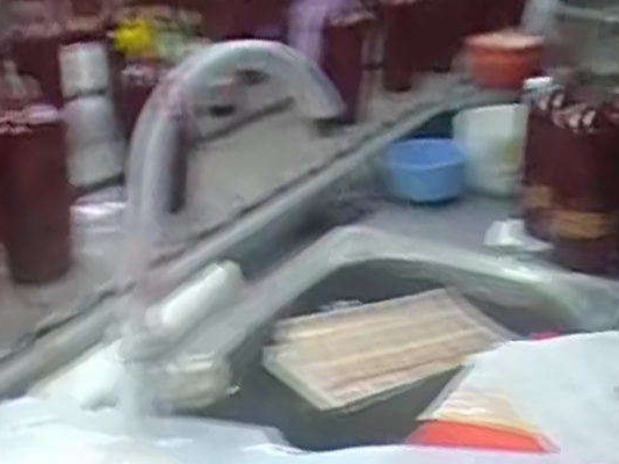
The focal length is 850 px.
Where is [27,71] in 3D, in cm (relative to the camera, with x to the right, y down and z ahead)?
(-37.2, -21.2, 113.9)

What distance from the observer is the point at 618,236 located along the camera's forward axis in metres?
0.876

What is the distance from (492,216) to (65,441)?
2.036 feet

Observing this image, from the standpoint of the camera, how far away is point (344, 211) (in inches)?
40.63

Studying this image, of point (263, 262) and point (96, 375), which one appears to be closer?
point (96, 375)

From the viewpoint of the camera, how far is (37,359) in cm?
67.9

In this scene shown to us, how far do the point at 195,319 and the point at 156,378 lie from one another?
0.252 meters

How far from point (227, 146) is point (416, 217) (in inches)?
10.69

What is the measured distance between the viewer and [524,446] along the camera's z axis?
0.623m

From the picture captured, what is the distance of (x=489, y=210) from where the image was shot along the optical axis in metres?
1.080

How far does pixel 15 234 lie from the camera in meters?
0.799

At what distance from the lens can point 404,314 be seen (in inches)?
35.14

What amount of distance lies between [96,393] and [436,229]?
53.9 cm

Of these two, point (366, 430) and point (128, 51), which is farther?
point (128, 51)

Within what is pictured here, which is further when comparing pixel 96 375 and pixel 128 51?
pixel 128 51

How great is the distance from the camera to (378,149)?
3.582 ft

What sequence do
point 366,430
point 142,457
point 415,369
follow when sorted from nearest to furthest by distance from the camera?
point 142,457 < point 366,430 < point 415,369

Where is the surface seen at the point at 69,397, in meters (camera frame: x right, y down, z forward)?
(-0.178, 0.123, 0.640)

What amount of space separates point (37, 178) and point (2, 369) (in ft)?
0.654

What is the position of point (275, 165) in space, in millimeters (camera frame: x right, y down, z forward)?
(-43, -87, 1104)

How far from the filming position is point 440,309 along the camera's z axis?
901 millimetres

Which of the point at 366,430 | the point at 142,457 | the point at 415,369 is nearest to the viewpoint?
the point at 142,457

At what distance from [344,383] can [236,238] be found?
11.41 inches
